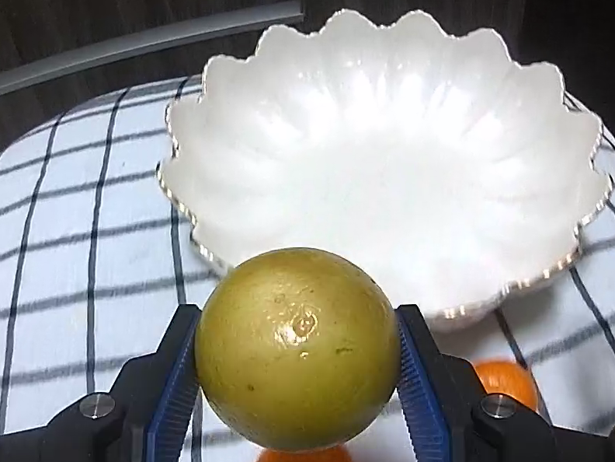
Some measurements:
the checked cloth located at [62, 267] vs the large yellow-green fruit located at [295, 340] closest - The large yellow-green fruit
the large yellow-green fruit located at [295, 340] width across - 4.2 cm
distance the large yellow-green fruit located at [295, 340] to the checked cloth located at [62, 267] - 27.1 cm
